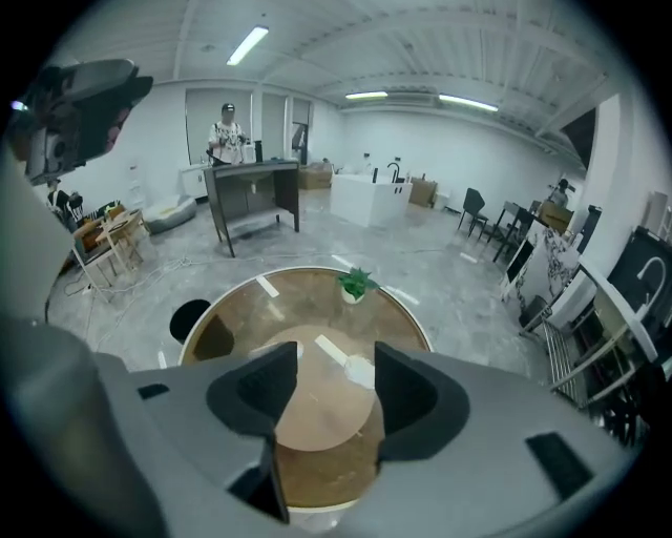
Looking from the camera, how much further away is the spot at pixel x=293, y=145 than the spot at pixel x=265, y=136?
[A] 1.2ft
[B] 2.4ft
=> [B] 2.4ft
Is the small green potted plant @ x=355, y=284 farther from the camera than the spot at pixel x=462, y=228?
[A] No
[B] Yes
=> [A] No
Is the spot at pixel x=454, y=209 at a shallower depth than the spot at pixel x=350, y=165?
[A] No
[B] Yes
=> [B] Yes
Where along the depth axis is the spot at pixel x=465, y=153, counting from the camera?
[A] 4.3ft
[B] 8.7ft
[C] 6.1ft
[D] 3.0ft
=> [B] 8.7ft
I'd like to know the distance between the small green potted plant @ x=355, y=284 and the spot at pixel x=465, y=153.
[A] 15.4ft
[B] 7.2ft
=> [A] 15.4ft
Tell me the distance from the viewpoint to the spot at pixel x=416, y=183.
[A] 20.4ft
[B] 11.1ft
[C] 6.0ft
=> [B] 11.1ft
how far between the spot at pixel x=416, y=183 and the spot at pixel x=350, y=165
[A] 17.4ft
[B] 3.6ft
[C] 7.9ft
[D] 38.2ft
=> [C] 7.9ft
